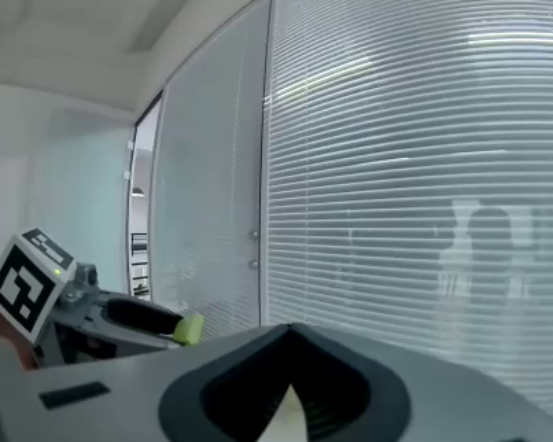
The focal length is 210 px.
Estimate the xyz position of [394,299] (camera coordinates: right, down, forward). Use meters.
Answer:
(0.269, 0.184, 0.414)

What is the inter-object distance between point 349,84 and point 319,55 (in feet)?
0.595

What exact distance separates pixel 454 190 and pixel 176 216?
120.1 cm

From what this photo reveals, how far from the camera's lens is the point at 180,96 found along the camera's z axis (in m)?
1.217

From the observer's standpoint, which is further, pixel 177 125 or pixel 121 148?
pixel 121 148

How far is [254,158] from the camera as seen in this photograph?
0.720m

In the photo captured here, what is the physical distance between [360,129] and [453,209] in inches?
11.68

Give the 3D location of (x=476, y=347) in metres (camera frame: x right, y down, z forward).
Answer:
(0.420, 0.278, 0.281)

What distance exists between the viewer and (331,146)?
0.532 metres

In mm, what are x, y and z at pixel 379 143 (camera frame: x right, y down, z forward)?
(246, -191, 448)

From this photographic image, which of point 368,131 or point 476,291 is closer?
point 476,291

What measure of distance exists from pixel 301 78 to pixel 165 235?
1110 mm

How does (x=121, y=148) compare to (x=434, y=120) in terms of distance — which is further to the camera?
(x=121, y=148)

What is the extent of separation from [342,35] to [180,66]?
1320 millimetres

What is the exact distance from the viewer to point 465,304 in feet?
1.022

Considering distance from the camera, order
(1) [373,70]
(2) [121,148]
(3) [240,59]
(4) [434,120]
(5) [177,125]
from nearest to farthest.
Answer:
1. (4) [434,120]
2. (1) [373,70]
3. (3) [240,59]
4. (5) [177,125]
5. (2) [121,148]

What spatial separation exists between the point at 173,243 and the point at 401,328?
114.1cm

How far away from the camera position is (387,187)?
435 millimetres

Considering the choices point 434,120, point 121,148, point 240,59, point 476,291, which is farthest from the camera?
point 121,148

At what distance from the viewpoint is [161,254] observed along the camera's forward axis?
1258 millimetres

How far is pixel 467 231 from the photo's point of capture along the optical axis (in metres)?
0.321

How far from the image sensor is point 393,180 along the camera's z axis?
427 mm

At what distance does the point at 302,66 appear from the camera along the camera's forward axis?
0.601 meters
